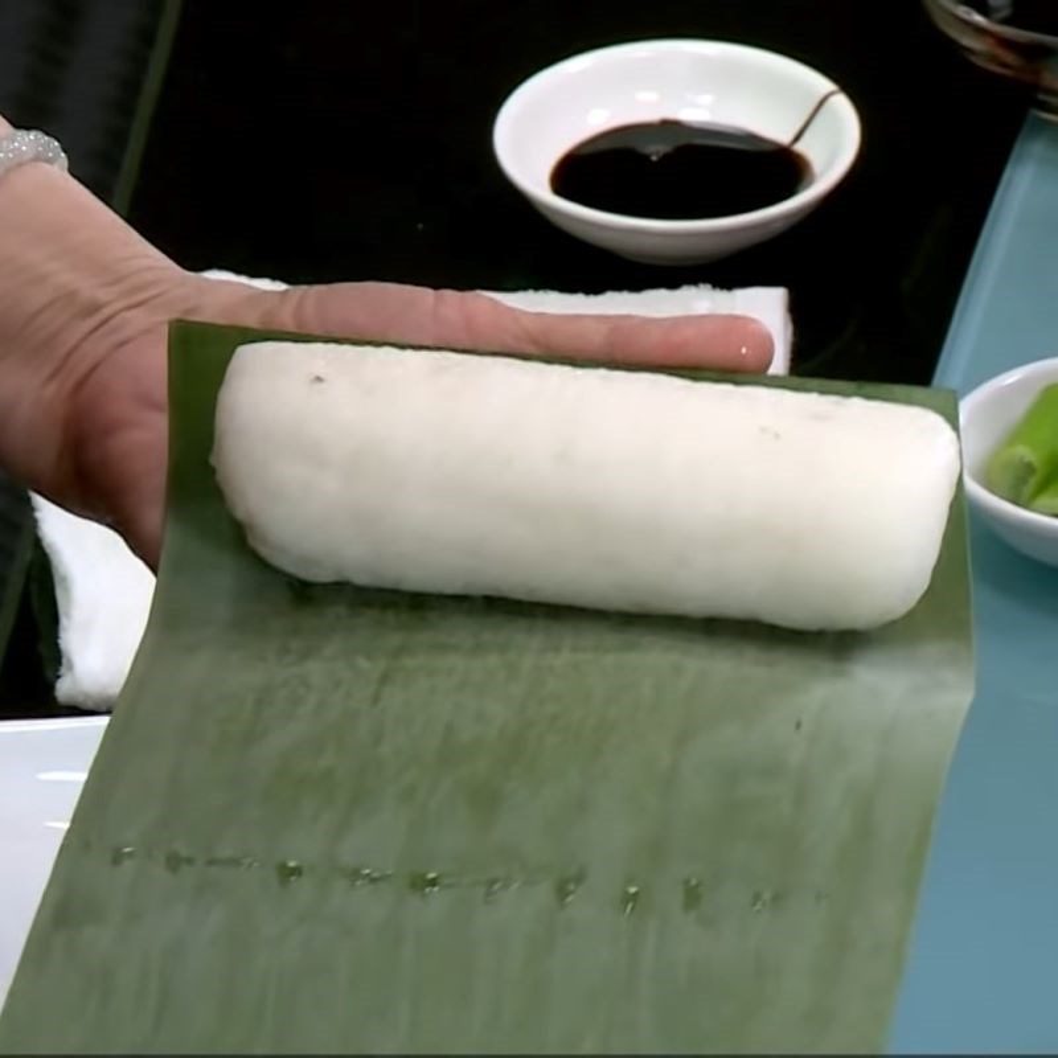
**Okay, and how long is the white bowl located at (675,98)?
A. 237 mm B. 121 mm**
B. 121 mm

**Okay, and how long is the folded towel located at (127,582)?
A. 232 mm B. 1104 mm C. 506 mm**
A. 232 mm

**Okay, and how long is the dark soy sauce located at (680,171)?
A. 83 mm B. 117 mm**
A. 83 mm

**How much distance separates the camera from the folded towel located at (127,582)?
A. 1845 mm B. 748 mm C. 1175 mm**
B. 748 mm

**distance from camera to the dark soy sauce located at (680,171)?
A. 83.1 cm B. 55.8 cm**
A. 83.1 cm

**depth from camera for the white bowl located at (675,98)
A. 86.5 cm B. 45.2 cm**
A. 86.5 cm

